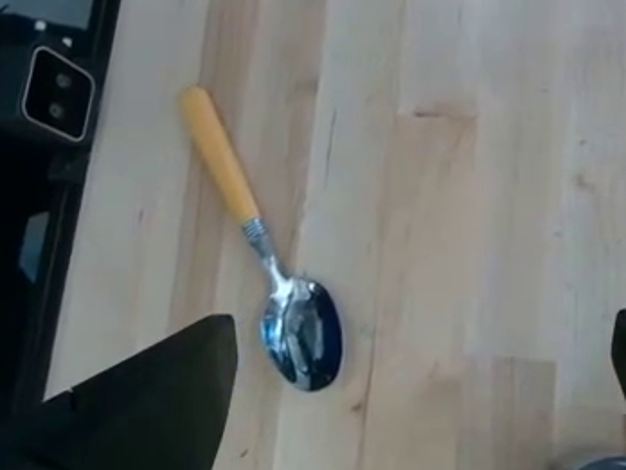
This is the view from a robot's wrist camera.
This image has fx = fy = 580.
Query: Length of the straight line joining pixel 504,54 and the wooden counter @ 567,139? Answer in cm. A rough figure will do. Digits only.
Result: 6
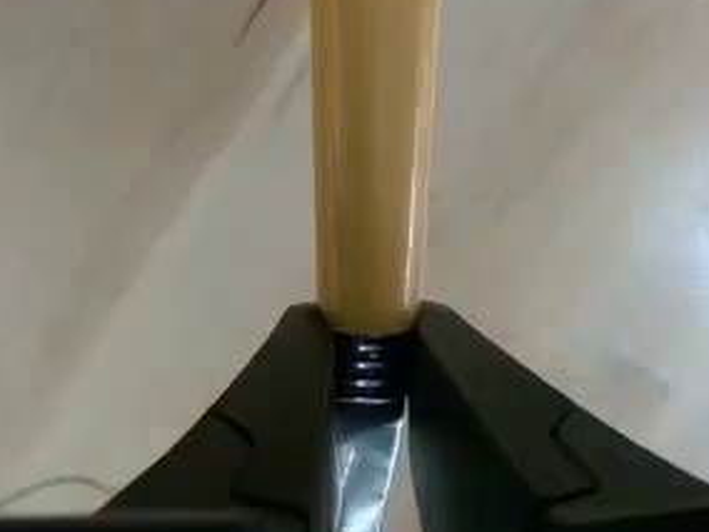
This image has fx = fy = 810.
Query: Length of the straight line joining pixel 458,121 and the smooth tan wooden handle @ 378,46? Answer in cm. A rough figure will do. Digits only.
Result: 7
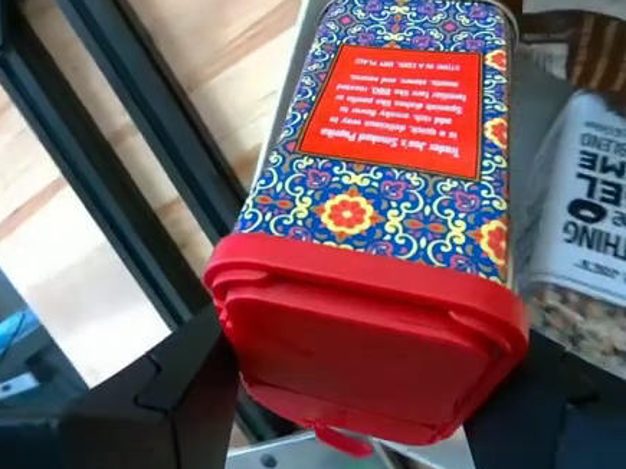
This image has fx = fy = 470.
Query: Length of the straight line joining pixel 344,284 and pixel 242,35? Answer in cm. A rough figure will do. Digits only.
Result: 17
